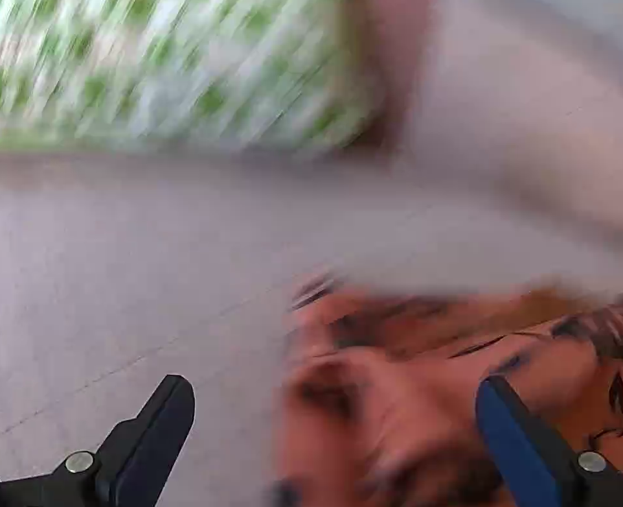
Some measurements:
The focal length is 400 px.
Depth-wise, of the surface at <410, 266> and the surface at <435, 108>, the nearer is the surface at <410, 266>.
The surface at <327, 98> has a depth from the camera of 29 cm.
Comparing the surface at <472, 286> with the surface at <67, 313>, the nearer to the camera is the surface at <67, 313>.
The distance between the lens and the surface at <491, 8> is 35 cm.
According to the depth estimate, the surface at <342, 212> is 31 cm from the camera.
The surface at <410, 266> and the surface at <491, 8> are 32 cm apart.
